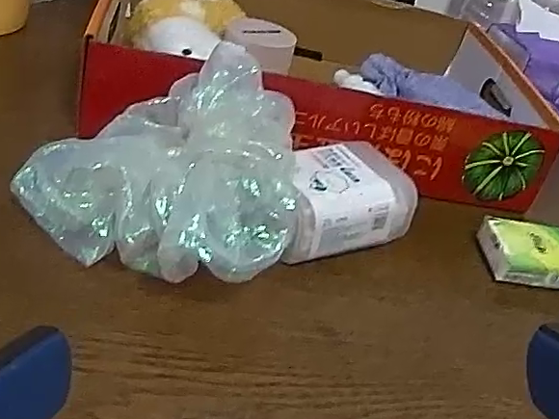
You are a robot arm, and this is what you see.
Operator: Given a maximum jaw aperture of 7 in, is the crumpled plastic bag at (167,196) too wide to be grasped between the jaws? Return a boolean.
Robot: false
Operator: Seen from the wrist camera, is moving the white wipes pack toward the crumpled plastic bag at (167,196) a move to the right or to the left?
Robot: left
